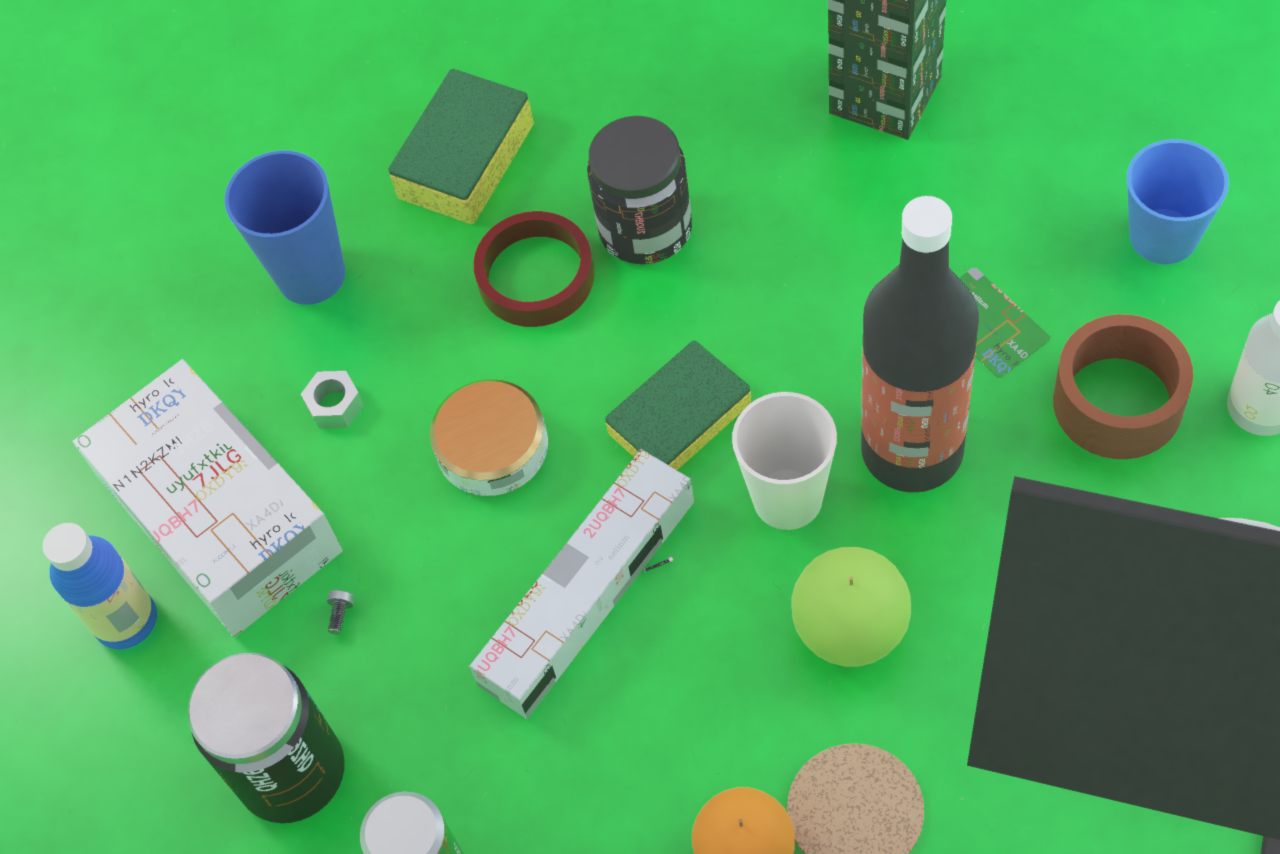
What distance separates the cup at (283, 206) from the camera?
1.58 meters.
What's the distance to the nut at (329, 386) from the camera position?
1.56 meters.
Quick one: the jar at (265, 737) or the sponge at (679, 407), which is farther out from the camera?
The sponge.
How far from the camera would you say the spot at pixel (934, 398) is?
1.36 meters.
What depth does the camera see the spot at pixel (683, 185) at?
1.54 meters.
